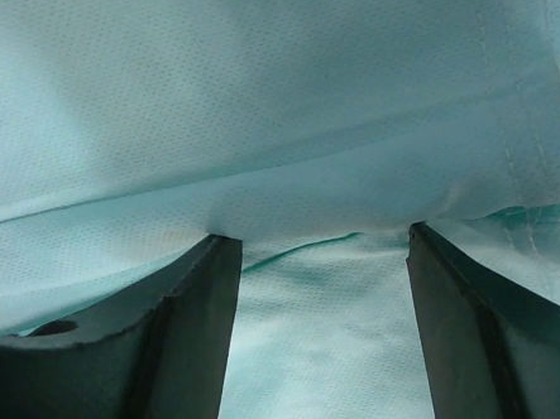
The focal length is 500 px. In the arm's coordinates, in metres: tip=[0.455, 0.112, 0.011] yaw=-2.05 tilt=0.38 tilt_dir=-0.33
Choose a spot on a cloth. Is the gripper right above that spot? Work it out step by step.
Cloth: at (302, 62)
Going straight down, the gripper lands at: (322, 236)
Offset right in the picture: about -0.003 m
Offset up in the picture: about 0.054 m
Picture right, in the arm's axes = (cos(yaw), sin(yaw)) = (cos(-2.05), sin(-2.05)) = (-0.461, -0.887)
Picture up, in the arm's axes = (-sin(yaw), cos(yaw)) = (0.887, -0.461)
Move = offset right * picture right + offset up * picture up = -0.003 * (-0.461, -0.887) + 0.054 * (0.887, -0.461) = (0.049, -0.022) m
Target = tip + move = (0.455, 0.112) + (0.049, -0.022) = (0.504, 0.090) m
Length of the move = sqrt(0.049^2 + (-0.022)^2) = 0.054 m
Lined up (within 0.02 m)? 0.054 >= 0.02, so no
